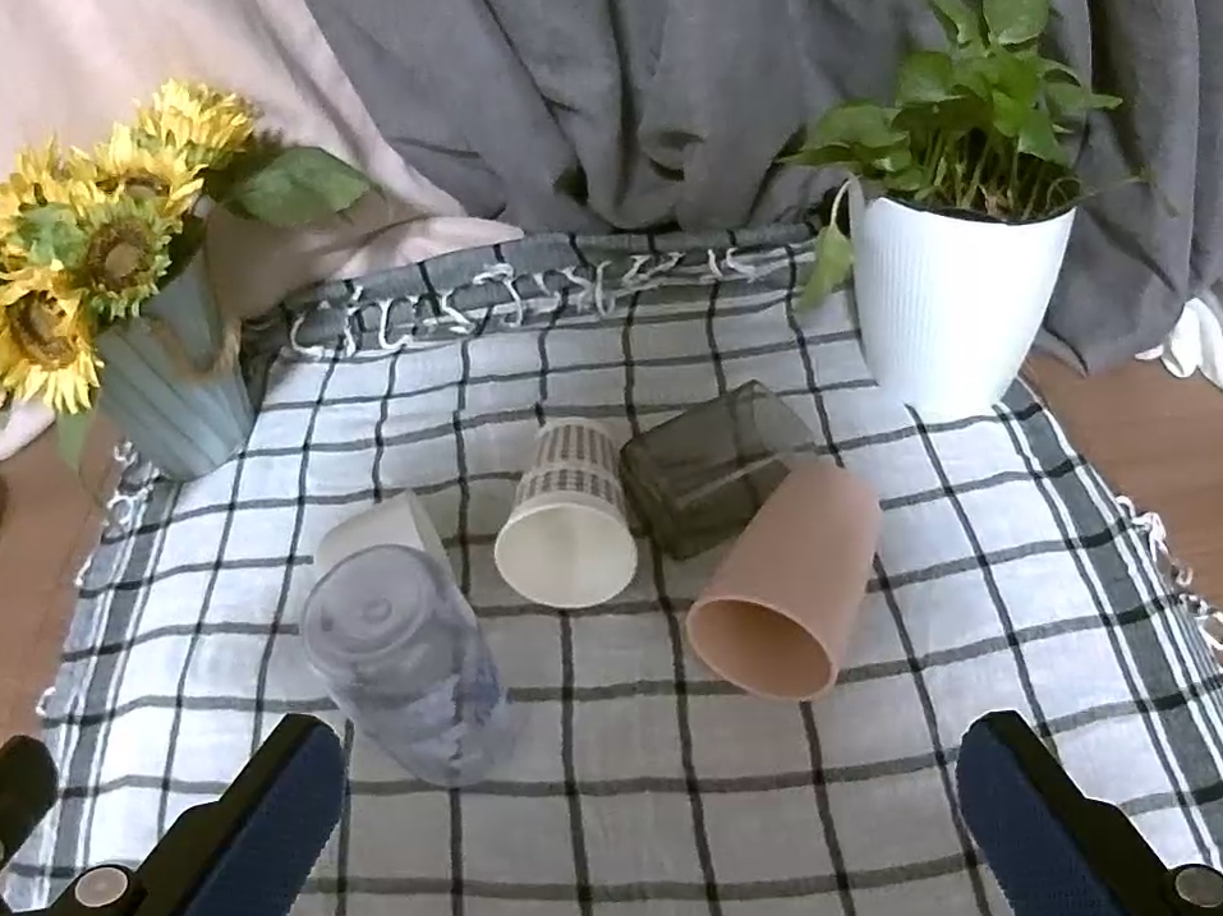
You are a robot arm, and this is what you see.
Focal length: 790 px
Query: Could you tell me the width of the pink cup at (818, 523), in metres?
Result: 0.066
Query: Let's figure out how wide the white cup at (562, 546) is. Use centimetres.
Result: 5.6
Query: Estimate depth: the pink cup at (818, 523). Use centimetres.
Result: 37.1
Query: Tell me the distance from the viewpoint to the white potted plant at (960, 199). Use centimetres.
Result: 40.5
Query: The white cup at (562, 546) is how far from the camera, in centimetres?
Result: 40.1
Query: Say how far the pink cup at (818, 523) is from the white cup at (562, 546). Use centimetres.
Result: 12.9
